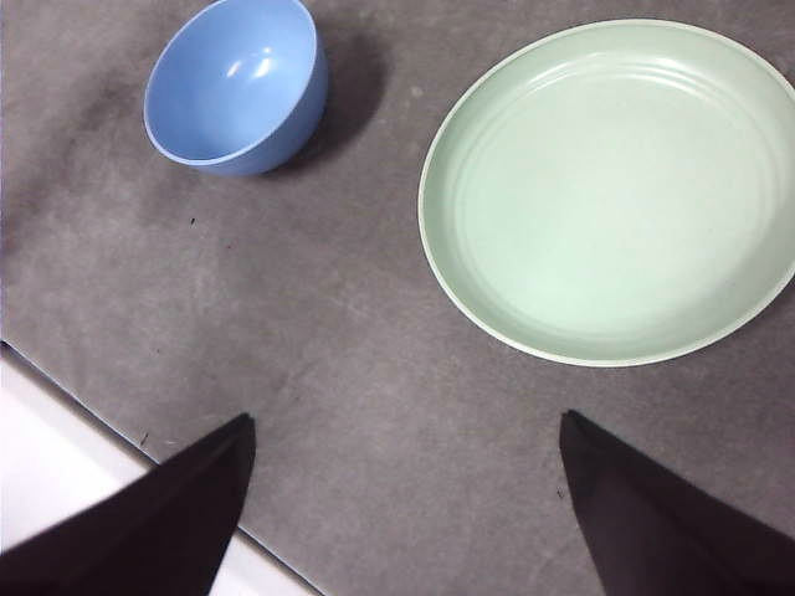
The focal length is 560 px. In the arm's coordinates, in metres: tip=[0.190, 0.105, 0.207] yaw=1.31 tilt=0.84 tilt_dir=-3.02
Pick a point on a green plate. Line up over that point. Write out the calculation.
Green plate: at (609, 185)
Going straight down, the gripper lands at: (544, 487)
Gap right in the picture ≈ 0.051 m
Gap up in the picture ≈ 0.162 m
Picture right, in the arm's axes = (cos(yaw), sin(yaw)) = (cos(1.31), sin(1.31)) = (0.258, 0.966)
Picture up, in the arm's axes = (-sin(yaw), cos(yaw)) = (-0.966, 0.258)
Move = gap right × picture right + gap up × picture up = 0.051 × (0.258, 0.966) + 0.162 × (-0.966, 0.258) = (-0.143, 0.091) m
New position = tip + move = (0.190, 0.105) + (-0.143, 0.091) = (0.047, 0.196) m
Length of the move = √((-0.143)² + 0.091²) = 0.169 m
Lined up to begin with (within 0.02 m)? 0.169 ≥ 0.02, so no
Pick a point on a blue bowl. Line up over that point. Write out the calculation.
Blue bowl: at (239, 83)
Going straight down, the gripper lands at: (544, 487)
Gap right in the picture ≈ -0.200 m
Gap up in the picture ≈ 0.293 m
Picture right, in the arm's axes = (cos(yaw), sin(yaw)) = (cos(1.31), sin(1.31)) = (0.258, 0.966)
Picture up, in the arm's axes = (-sin(yaw), cos(yaw)) = (-0.966, 0.258)
Move = gap right × picture right + gap up × picture up = -0.200 × (0.258, 0.966) + 0.293 × (-0.966, 0.258) = (-0.335, -0.118) m
New position = tip + move = (0.190, 0.105) + (-0.335, -0.118) = (-0.145, -0.013) m
Length of the move = √((-0.335)² + (-0.118)²) = 0.355 m
Lined up to begin with (within 0.02 m)? 0.355 ≥ 0.02, so no
